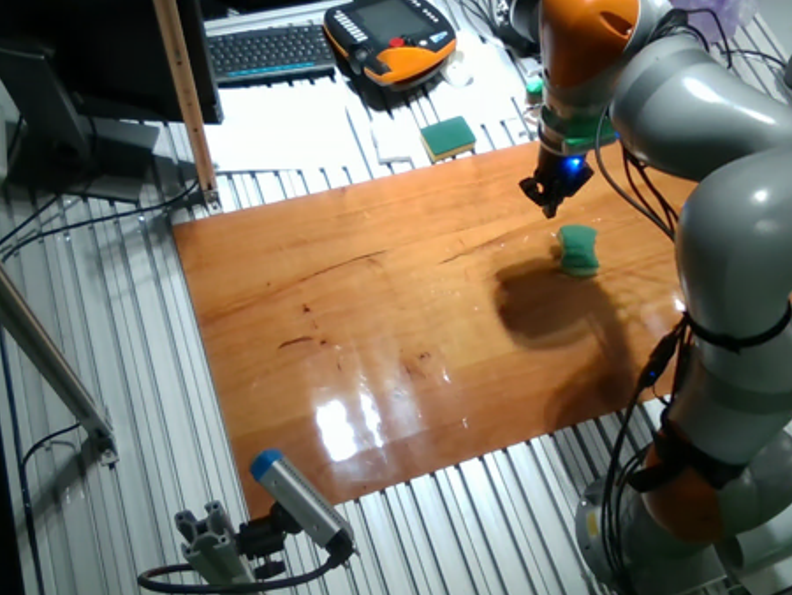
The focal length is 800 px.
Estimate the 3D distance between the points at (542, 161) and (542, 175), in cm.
2.5
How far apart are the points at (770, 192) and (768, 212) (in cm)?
2.1
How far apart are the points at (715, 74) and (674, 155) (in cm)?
9.3
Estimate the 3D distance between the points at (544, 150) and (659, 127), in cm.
35.3
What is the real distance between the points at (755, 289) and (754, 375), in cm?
12.4
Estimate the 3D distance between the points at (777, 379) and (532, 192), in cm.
53.1
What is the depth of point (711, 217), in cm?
74.9
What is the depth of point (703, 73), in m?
0.856
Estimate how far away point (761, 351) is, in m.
0.815
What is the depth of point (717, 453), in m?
0.902
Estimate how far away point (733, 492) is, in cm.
92.0
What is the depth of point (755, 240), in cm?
73.1
